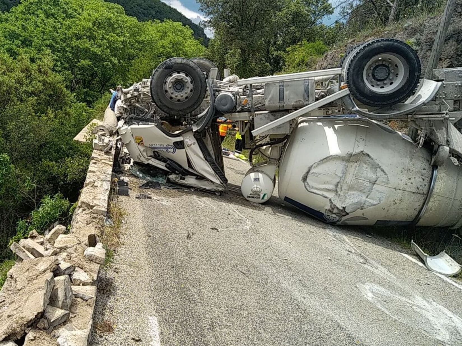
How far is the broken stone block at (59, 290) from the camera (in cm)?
262.7
